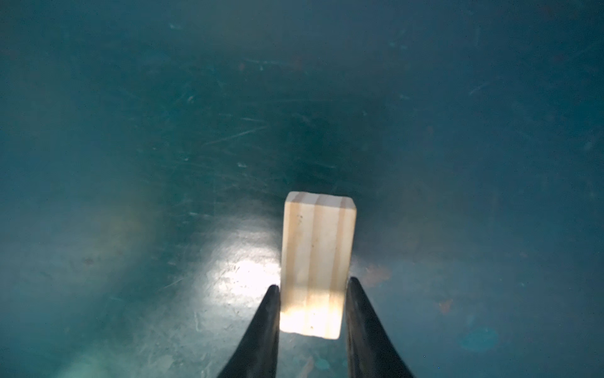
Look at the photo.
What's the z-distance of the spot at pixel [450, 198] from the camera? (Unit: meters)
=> The spot at pixel [450, 198] sits about 0.098 metres away.
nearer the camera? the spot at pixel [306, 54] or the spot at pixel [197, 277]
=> The spot at pixel [306, 54] is closer to the camera.
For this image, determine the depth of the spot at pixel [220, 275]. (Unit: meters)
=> About 0.109 metres.
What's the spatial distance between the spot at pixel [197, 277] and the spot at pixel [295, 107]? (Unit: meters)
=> approx 0.094 metres
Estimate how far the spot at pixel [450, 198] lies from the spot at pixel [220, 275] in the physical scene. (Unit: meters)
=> They're about 0.118 metres apart.
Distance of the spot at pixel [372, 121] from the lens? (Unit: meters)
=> Estimated at 0.091 metres.
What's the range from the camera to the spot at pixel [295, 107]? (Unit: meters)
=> About 0.091 metres.
